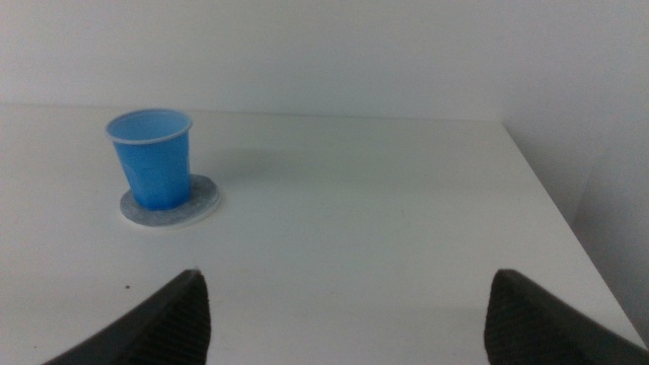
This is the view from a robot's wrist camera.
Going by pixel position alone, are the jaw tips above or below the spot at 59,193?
below
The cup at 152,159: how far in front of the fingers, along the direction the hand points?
approx. 26.4 cm
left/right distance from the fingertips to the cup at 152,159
15.0 cm left
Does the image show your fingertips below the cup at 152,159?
yes
